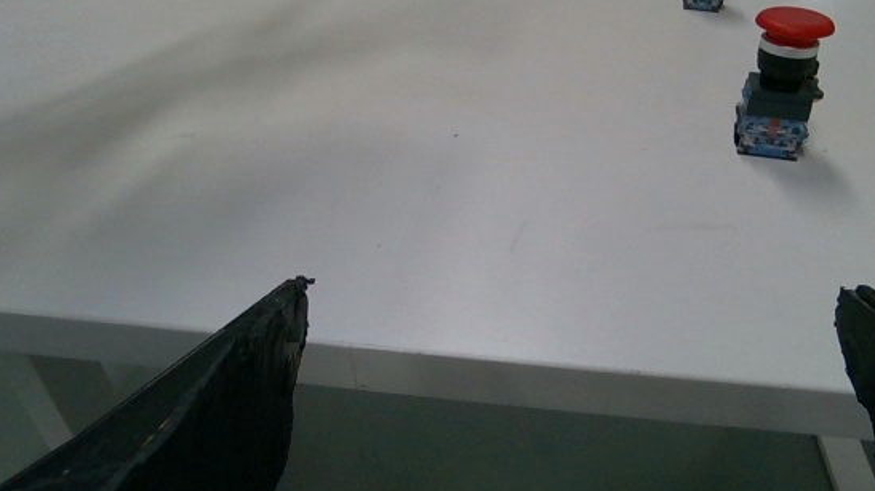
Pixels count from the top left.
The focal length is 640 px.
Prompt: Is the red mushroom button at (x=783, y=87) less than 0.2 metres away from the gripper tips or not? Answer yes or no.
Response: No

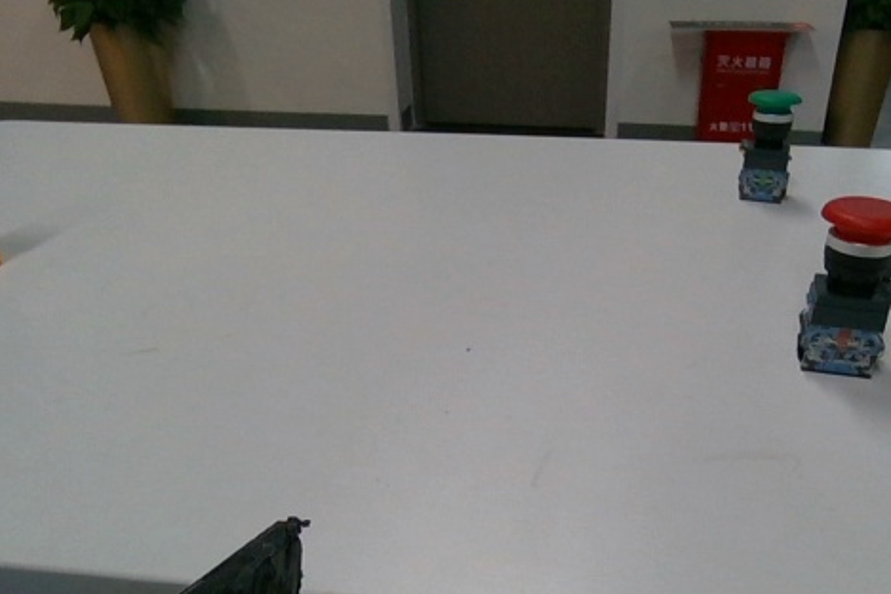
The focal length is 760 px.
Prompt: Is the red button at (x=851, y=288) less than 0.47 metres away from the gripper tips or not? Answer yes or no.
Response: Yes

